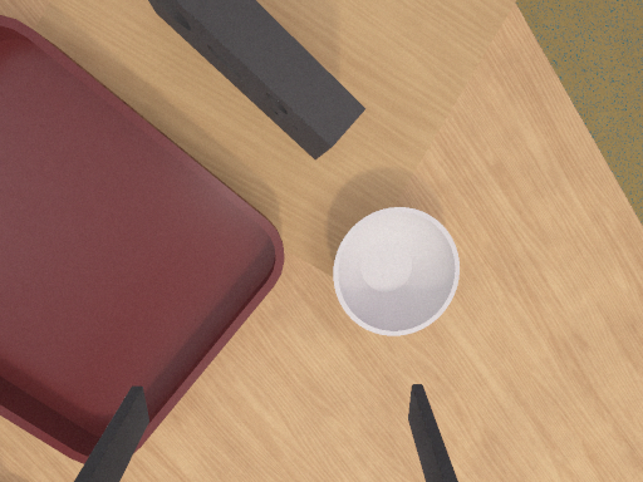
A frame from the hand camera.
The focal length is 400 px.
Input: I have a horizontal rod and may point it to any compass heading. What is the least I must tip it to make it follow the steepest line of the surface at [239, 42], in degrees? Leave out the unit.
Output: 0
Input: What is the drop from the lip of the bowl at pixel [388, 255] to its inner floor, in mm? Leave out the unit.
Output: 32
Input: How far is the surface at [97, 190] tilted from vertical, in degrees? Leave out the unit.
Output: 90
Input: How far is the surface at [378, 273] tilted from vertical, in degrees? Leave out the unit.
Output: 90
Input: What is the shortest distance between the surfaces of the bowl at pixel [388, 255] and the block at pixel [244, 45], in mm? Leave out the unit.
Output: 61
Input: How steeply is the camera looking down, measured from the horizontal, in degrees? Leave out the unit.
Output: 80
